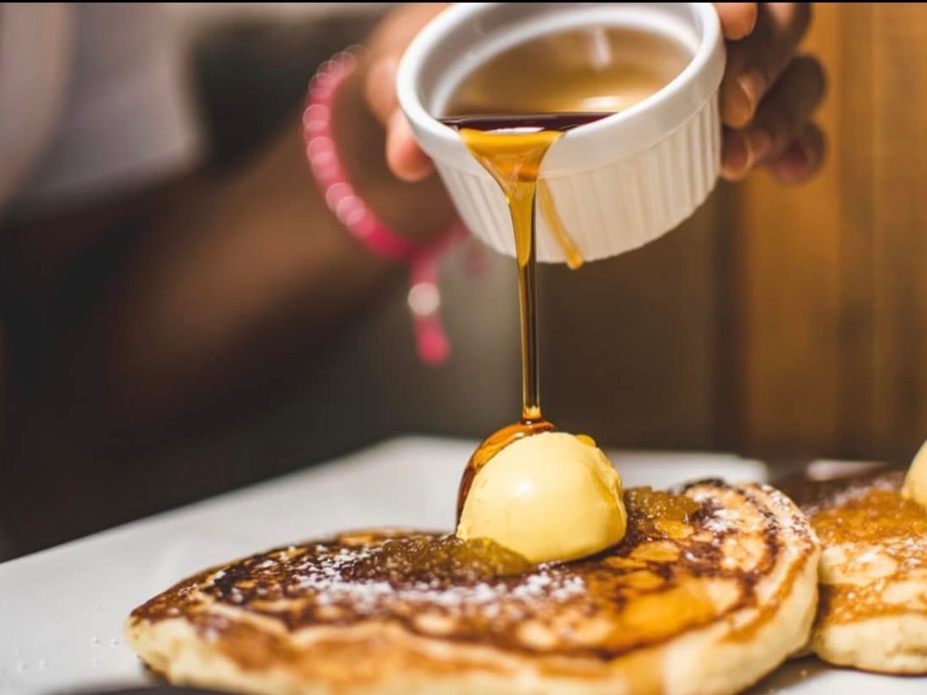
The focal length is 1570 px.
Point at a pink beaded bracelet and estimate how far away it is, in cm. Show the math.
Location: (369, 221)
Opposite edges: (310, 81), (447, 357)
Size in the image = √((447 - 310)² + (357 - 81)²) = 308 px
True size ≈ 8.8 cm
Distance from the camera = focal length · true size / size in the image = 1570 · 8.8 / 308 = 44.9 cm
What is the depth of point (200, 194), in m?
0.536
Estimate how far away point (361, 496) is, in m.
0.402
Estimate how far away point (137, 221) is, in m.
0.530
